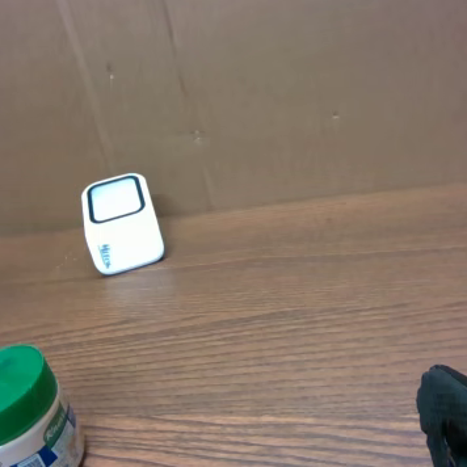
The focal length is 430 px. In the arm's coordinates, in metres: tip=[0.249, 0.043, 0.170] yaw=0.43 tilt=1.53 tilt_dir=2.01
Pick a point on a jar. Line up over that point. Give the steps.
Jar: at (38, 434)
Spot straight below the gripper: below the picture
Offset right in the picture ≈ -0.136 m
Offset up in the picture ≈ 0.101 m
Picture right, in the arm's axes = (cos(yaw), sin(yaw)) = (cos(0.43), sin(0.43)) = (0.909, 0.417)
Picture up, in the arm's axes = (-sin(yaw), cos(yaw)) = (-0.417, 0.909)
Move = offset right * picture right + offset up * picture up = -0.136 * (0.909, 0.417) + 0.101 * (-0.417, 0.909) = (-0.166, 0.035) m
New position = tip + move = (0.249, 0.043) + (-0.166, 0.035) = (0.083, 0.078) m
Distance to move = sqrt((-0.166)^2 + 0.035^2) = 0.170 m
Lined up to begin with (within 0.02 m)? 0.170 >= 0.02, so no
